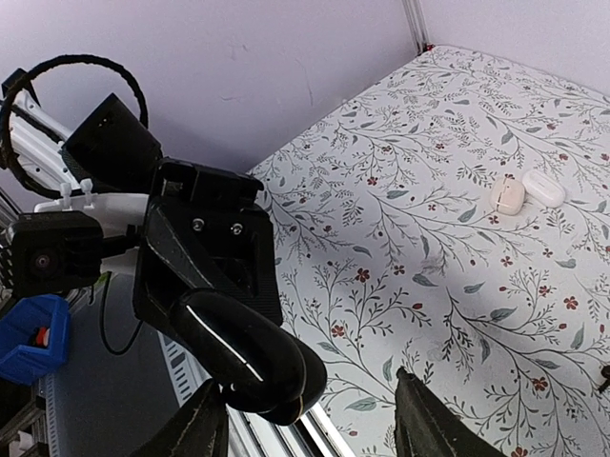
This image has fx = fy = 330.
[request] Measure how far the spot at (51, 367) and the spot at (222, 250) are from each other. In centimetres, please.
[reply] 66.5 centimetres
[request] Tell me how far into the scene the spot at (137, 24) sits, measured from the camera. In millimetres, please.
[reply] 445 millimetres
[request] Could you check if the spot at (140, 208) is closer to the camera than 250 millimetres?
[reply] yes
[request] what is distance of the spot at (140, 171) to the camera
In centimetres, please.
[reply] 21.0 centimetres
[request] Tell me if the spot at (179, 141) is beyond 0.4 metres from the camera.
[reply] yes
